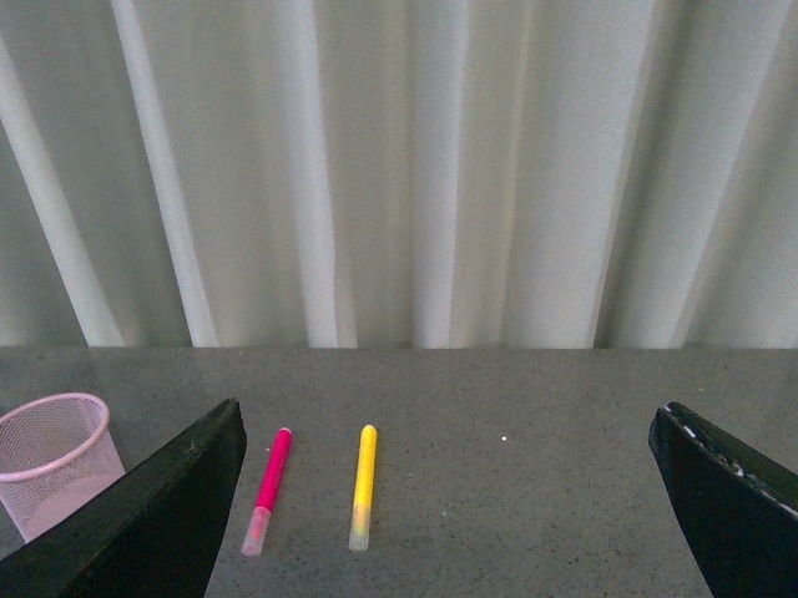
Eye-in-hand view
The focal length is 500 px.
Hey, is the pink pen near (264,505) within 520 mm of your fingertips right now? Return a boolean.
True
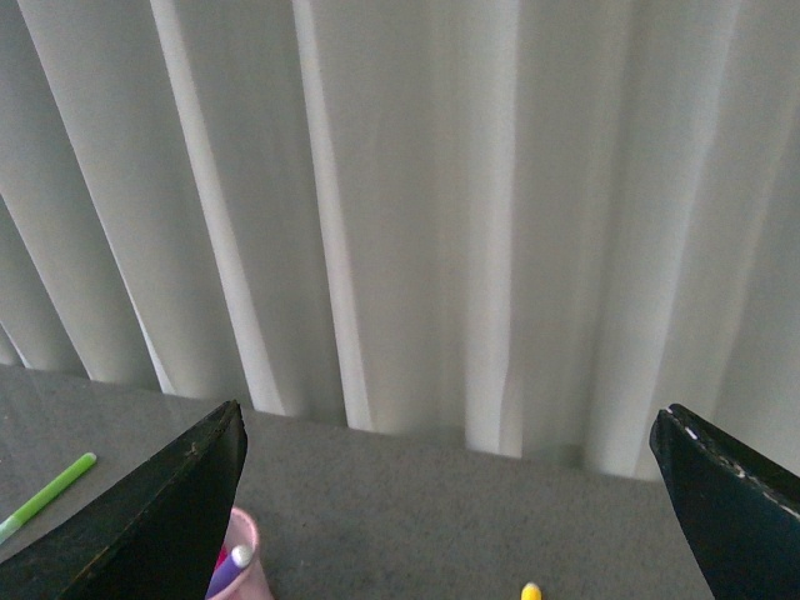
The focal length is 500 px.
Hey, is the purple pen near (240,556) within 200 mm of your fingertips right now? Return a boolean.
False
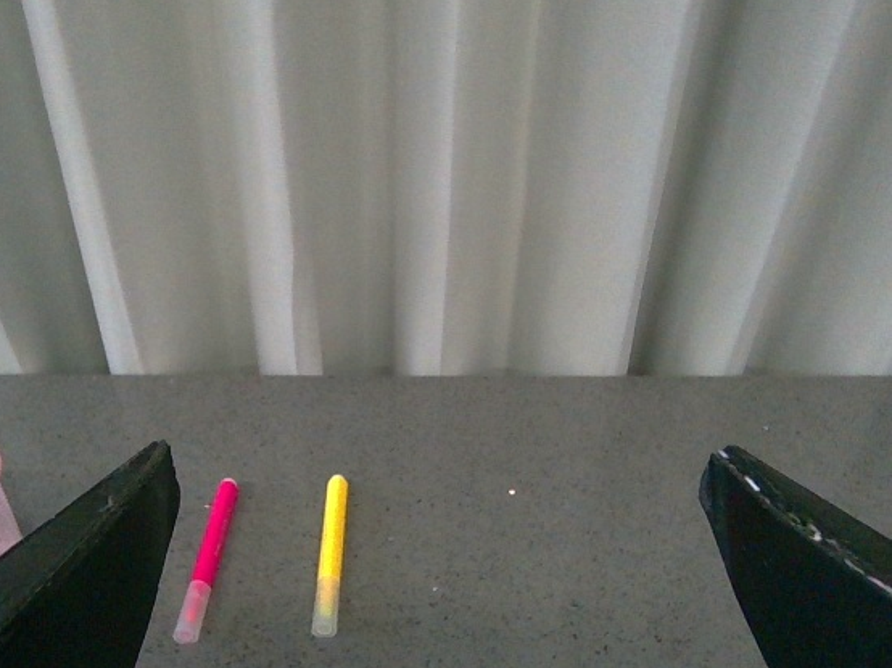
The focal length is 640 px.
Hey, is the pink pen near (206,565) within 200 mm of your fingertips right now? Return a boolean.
False
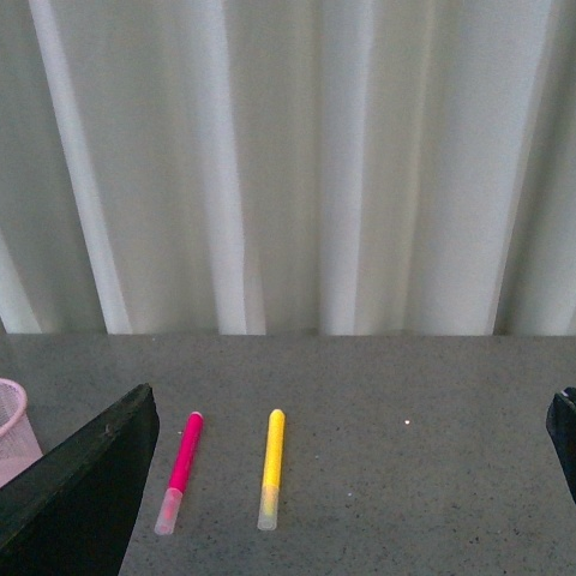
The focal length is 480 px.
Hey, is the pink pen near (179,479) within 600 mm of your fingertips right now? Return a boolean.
True
